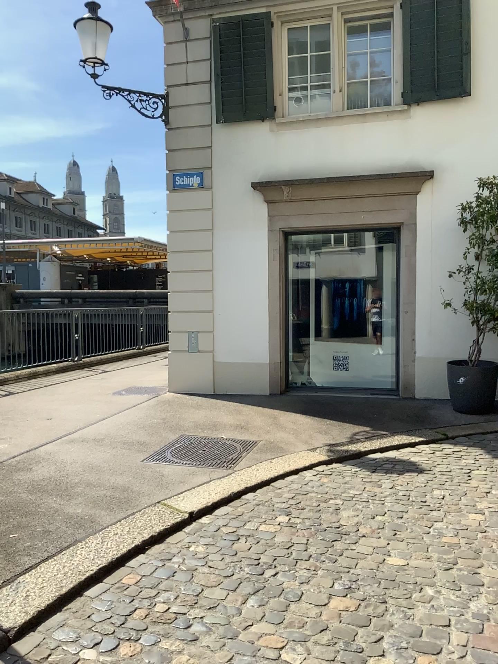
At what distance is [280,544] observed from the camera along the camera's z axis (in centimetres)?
320

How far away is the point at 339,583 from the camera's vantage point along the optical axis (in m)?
2.74

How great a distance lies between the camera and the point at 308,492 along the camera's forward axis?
4008mm

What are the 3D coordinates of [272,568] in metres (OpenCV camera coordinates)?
(0.12, 1.26, 2.93)

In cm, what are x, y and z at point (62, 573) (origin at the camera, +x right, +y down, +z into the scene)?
(-99, 128, 291)

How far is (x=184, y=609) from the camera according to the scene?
259cm

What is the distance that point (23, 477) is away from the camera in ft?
13.4

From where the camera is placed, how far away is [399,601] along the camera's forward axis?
2553 millimetres

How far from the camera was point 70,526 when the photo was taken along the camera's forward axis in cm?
336

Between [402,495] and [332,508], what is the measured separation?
1.73 feet

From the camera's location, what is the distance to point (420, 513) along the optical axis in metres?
3.50

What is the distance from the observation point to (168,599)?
8.79ft

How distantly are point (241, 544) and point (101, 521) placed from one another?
35.5 inches

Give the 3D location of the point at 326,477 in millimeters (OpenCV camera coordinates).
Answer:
(598, 1146, 4312)
